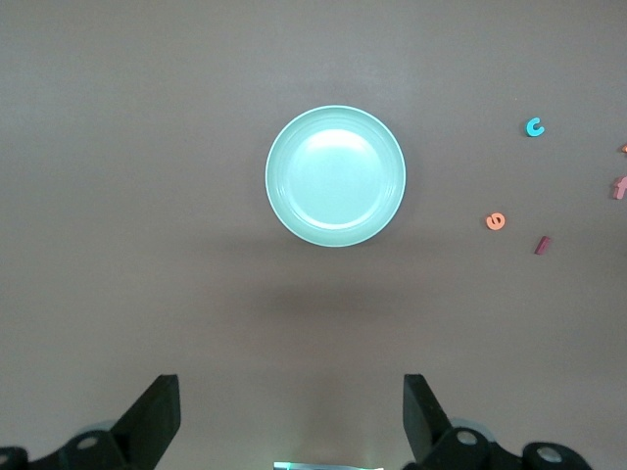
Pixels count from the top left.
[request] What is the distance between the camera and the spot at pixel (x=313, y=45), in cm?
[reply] 52.1 centimetres
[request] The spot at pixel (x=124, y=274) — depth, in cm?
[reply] 60.2 centimetres
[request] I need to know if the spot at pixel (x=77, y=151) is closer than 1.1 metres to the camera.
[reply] yep
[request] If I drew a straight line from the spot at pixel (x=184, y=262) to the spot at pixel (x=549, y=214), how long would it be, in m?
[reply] 0.556 metres
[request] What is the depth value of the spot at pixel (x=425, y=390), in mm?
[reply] 133 millimetres
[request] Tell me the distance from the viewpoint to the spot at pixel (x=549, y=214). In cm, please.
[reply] 55.6 centimetres
